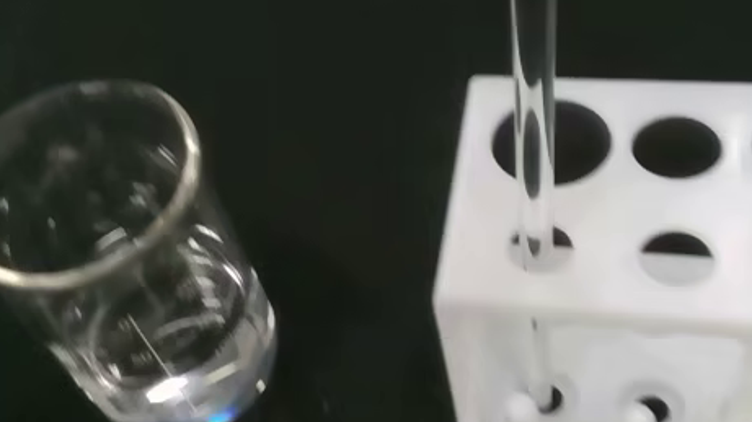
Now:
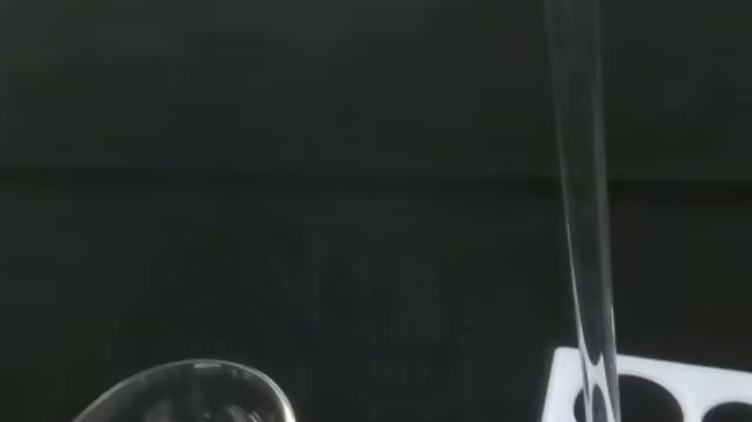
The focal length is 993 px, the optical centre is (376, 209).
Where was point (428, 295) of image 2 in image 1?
[373, 7]
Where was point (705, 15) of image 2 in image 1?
out of view
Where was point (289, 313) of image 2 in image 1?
[226, 37]
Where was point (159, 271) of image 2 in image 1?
[85, 1]
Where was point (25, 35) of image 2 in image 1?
out of view
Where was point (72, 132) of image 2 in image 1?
out of view
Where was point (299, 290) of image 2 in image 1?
[236, 12]
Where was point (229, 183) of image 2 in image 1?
out of view
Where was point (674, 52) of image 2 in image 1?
out of view
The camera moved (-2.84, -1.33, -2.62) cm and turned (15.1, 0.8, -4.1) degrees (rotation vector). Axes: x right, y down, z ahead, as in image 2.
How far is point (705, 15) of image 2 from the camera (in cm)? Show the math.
In image 1: out of view, so can't triangulate
Estimated depth ≈ 63.1 cm
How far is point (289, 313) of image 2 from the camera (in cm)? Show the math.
In image 1: (226, 37)
Lens distortion: small
Corrected for the turn = (226, 37) rotated by (-15.1, -0.8, 4.1) degrees = (217, 290)
Parallax in x = 217 - 289 = -72 px
Pixels from centre = 217 - 376 = -159 px
Depth = (focal length × move right - pixels from centre × move ahead) / parallax = (993 × (-2.84) - (-159) × (-2.62)) / (-72) = (-2820.12 - 416.58) / (-72) = -3236.7 / (-72) = 45.0 cm
